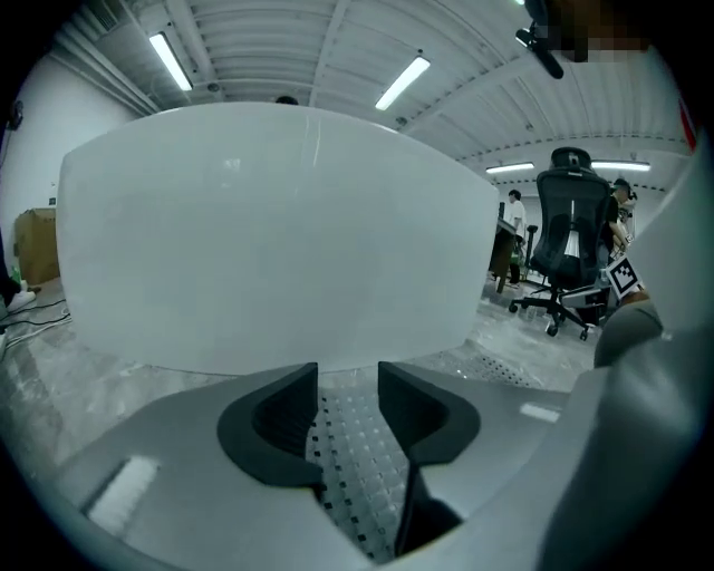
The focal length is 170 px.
Are the camera and the spot at (x=495, y=242) separated by more than 40 inches?
Answer: yes
Are the camera and the spot at (x=391, y=255) separated by more than 27 inches?
Answer: no
Are the camera and the spot at (x=270, y=197) separated by more than 5 inches?
Answer: yes
Are the camera and the spot at (x=337, y=245) separated by more than 9.8 inches?
Answer: yes
